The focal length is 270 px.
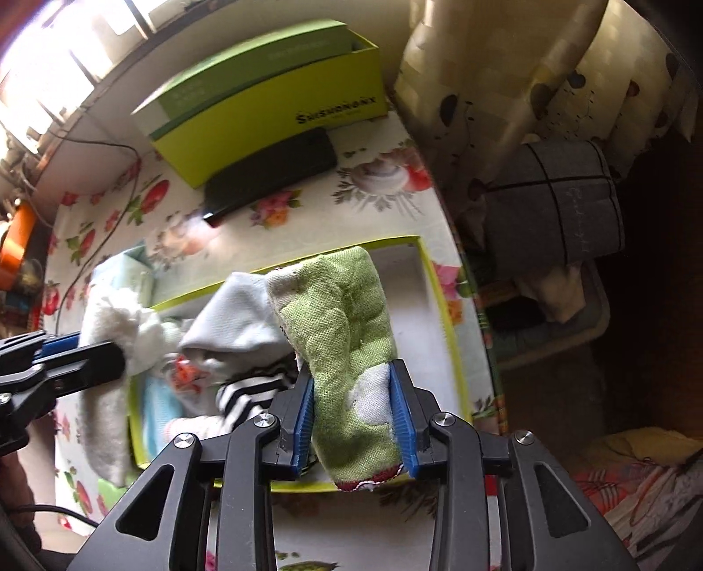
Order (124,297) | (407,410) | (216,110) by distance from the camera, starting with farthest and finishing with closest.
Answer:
(216,110)
(124,297)
(407,410)

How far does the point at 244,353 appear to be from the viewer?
15.7 cm

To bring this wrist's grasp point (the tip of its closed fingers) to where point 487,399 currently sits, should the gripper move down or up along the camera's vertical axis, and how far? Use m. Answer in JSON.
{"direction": "down", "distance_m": 0.033}

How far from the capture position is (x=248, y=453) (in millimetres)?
63

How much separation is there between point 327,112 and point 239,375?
0.940ft

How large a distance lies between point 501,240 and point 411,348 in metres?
0.32

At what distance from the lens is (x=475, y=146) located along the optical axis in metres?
0.29

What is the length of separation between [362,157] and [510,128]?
18.1cm

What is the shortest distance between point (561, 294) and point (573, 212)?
6.08 inches

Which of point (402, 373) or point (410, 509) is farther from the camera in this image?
point (410, 509)

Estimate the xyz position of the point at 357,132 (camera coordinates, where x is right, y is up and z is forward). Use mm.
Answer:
(7, 194, 273)

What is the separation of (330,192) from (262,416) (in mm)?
220

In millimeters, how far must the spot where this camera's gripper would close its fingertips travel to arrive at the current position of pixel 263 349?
62

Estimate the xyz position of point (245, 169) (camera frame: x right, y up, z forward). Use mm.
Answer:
(-124, 152, 274)

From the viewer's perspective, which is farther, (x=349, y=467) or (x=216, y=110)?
(x=216, y=110)

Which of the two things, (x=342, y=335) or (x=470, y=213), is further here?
(x=470, y=213)

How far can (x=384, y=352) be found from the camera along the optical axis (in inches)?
4.64

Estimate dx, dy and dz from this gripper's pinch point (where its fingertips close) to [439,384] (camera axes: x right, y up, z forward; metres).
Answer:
(0.058, -0.021, 0.038)

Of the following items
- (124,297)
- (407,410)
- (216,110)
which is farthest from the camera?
(216,110)

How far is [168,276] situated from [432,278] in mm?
276

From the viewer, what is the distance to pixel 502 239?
0.39 meters

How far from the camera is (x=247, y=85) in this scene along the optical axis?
0.648 feet

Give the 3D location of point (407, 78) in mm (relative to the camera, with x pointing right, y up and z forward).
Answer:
(66, 259, 236)

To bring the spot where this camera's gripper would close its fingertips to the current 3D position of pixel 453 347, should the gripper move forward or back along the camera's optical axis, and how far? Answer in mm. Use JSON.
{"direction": "forward", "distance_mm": 22}

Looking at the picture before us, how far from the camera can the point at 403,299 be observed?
7.70 inches

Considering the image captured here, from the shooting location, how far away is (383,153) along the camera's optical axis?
0.834 ft

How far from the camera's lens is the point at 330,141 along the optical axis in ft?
0.86
